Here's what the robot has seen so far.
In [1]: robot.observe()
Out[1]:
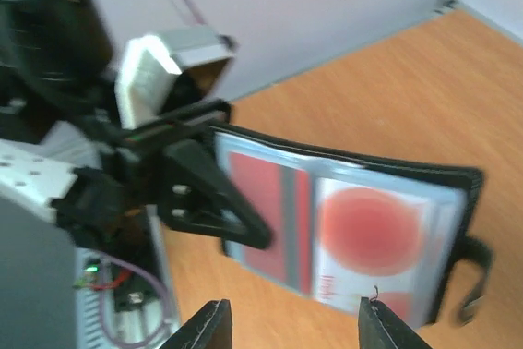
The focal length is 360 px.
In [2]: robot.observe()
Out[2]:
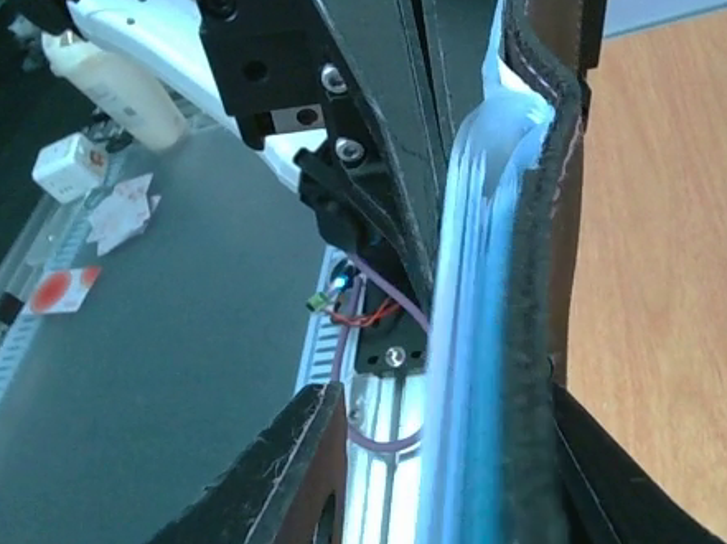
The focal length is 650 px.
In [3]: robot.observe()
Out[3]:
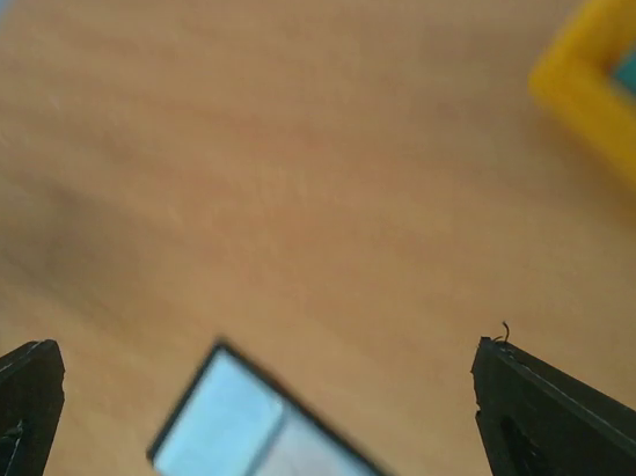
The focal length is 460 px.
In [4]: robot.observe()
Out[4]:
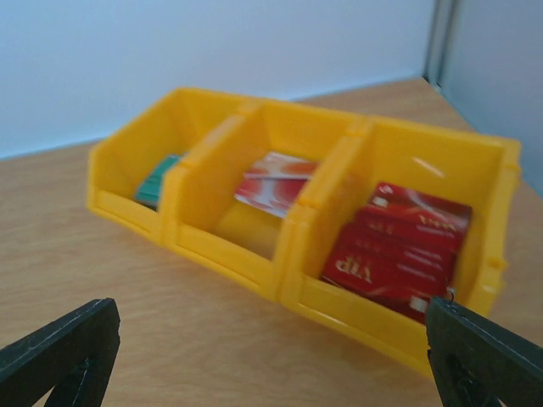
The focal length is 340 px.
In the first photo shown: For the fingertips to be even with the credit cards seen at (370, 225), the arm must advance 81 mm.
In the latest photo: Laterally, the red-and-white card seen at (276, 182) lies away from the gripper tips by 4 mm right.
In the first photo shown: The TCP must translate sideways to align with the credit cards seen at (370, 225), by 36 mm right.
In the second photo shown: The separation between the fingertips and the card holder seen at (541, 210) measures 37 mm.
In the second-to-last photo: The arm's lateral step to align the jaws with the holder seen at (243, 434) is 16 mm left.
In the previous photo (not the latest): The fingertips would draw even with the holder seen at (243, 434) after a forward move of 140 mm.
